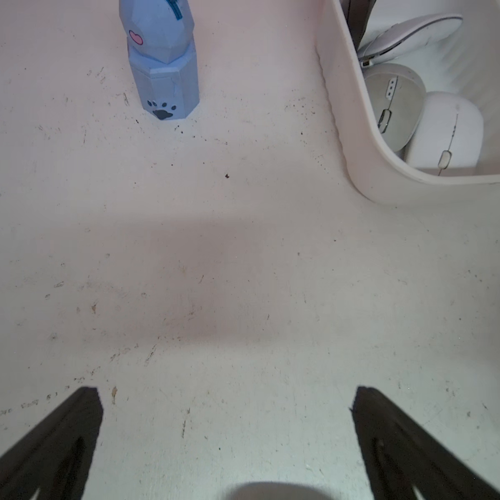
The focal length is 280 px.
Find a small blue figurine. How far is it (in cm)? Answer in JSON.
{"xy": [158, 21], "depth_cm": 20.5}
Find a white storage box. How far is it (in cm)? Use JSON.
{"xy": [480, 65], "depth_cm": 27.5}
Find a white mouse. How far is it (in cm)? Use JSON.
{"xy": [444, 146], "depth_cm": 25.0}
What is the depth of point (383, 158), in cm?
21.3
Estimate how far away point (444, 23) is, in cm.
28.1
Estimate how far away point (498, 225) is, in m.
0.26
